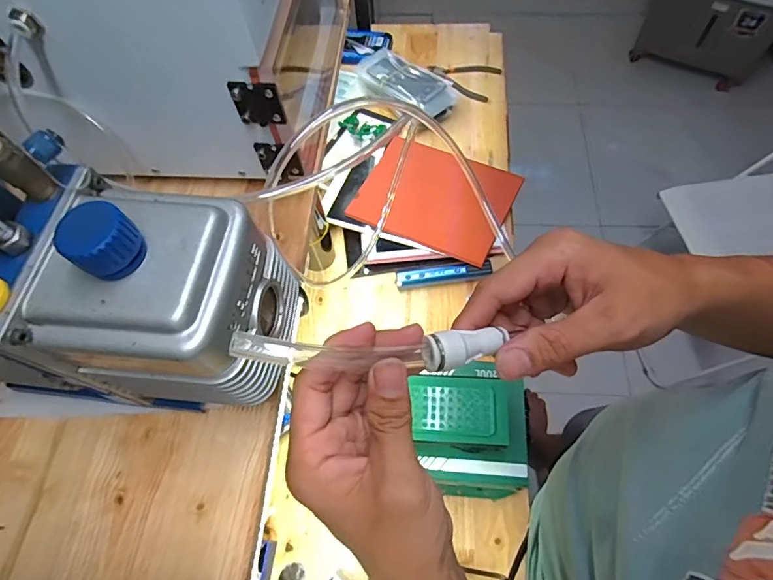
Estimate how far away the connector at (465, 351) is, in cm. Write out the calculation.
Endpoints: (422, 355), (510, 338)
Real size: about 4.6 cm
Apparent size = sqrt((510 - 422)^2 + (355 - 338)^2) = 90 px
Focal length: about 470 px
Distance from the camera = focal length * real size / apparent size = 470 * 4.6 / 90 = 24.0 cm
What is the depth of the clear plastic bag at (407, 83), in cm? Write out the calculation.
Endpoints: (357, 65), (456, 100)
Real size: about 21.0 cm
Apparent size = sqrt((456 - 357)^2 + (100 - 65)^2) = 105 px
Distance from the camera = focal length * real size / apparent size = 470 * 21.0 / 105 = 94.0 cm
